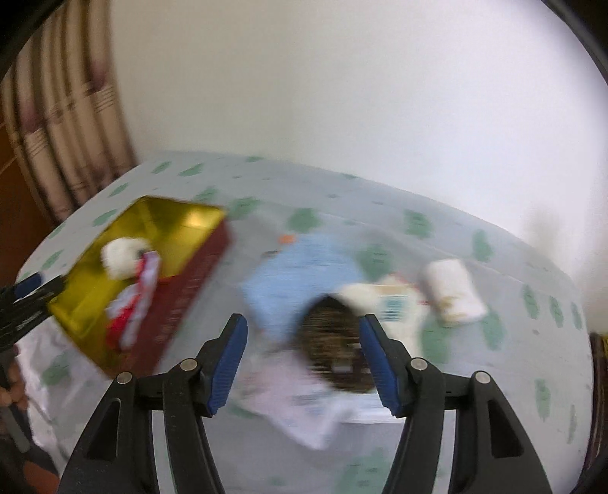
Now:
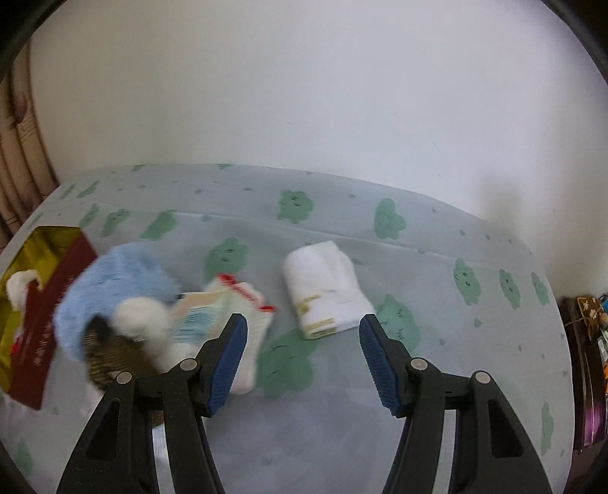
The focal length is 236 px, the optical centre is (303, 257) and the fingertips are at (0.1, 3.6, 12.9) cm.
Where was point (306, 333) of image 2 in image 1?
[446, 322]
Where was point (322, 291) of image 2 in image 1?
[458, 294]
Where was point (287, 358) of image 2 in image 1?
[434, 340]
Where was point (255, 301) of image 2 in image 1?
[419, 296]
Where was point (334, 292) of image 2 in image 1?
[464, 295]
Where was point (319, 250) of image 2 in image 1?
[453, 264]
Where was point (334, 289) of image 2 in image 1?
[464, 293]
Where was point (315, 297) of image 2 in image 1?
[453, 297]
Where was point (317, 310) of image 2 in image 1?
[456, 306]
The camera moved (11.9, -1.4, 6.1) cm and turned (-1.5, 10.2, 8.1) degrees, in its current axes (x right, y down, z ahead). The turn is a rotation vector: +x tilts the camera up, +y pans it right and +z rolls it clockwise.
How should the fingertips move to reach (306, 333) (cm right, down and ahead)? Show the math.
In image 1: (446, 322)
Lens distortion: too large to triangulate
Depth ≈ 17.2 cm
Right of the camera ≈ 0.2 cm
Down from the camera ≈ 5.7 cm
Offset = (right, down, depth) − fingertips = (0.2, 5.7, 17.2) − (0.1, 3.6, 12.9) = (0.1, 2.1, 4.3) cm
If I closed now, would that point be between the fingertips? no
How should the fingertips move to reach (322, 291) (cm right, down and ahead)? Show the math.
In image 1: (458, 294)
Lens distortion: too large to triangulate
Depth ≈ 18.4 cm
Right of the camera = (x − centre x) × depth ÷ focal length = (322 − 303) × 18.4 ÷ 236 = 1.5 cm
Down from the camera = (y − centre y) × depth ÷ focal length = (291 − 257) × 18.4 ÷ 236 = 2.7 cm
Offset = (right, down, depth) − fingertips = (1.5, 2.7, 18.4) − (0.1, 3.6, 12.9) = (1.4, -0.9, 5.5) cm
If I closed now, would that point be between the fingertips? no
